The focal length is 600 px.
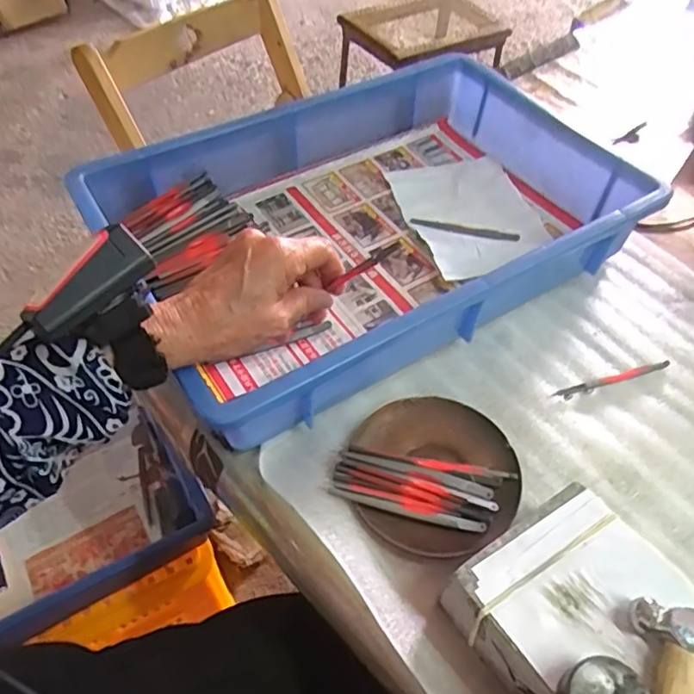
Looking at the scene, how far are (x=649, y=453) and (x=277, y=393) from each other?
0.27 meters

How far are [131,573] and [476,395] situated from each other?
40.2 cm

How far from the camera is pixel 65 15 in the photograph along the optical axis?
1.90m

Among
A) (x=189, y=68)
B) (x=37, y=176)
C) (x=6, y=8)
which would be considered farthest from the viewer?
(x=6, y=8)

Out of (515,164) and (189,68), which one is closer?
(515,164)

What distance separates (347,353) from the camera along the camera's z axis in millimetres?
383

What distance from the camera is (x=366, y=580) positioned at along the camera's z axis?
0.35 meters

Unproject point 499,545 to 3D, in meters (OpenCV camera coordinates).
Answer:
(0.085, 0.110, 0.332)

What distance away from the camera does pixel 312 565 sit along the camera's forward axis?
0.39 m

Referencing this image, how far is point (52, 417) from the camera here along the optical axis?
1.058 ft

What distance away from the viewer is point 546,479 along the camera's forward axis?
413 millimetres

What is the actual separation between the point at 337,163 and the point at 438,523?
396 mm

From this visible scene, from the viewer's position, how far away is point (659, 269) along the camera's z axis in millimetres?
557

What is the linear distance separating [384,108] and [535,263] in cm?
26.2

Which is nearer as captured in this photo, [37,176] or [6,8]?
[37,176]

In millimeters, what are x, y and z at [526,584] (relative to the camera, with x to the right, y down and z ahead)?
(95, 126, 317)

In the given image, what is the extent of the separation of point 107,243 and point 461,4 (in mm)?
1346

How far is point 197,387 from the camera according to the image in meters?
0.36

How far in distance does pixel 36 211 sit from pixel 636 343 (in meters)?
1.36

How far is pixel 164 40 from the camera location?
0.81 meters

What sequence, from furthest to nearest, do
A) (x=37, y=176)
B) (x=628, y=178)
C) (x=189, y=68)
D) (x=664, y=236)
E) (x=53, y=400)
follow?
(x=189, y=68) → (x=37, y=176) → (x=664, y=236) → (x=628, y=178) → (x=53, y=400)

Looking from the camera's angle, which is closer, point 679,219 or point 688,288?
point 688,288

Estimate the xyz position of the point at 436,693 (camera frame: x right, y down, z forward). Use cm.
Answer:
(4.9, 18.8, 32.4)
